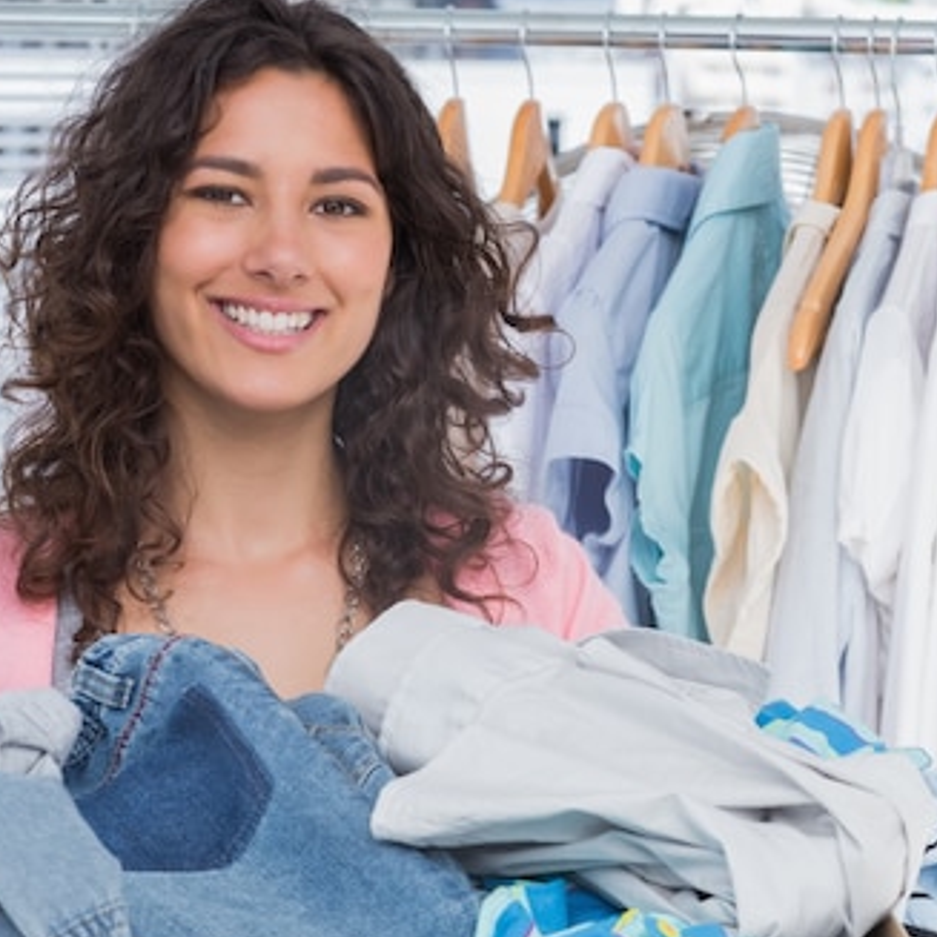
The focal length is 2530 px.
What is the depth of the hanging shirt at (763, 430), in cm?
207.2
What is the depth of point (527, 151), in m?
2.277
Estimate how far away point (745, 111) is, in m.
2.254
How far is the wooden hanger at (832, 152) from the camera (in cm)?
220.7
